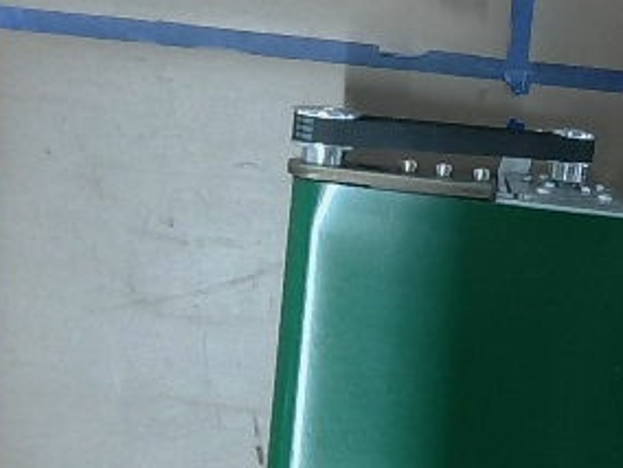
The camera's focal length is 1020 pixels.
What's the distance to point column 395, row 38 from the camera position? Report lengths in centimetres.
around 44.7 cm
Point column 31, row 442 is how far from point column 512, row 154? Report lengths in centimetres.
around 27.1 cm
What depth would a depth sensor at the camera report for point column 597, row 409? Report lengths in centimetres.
around 39.4 cm
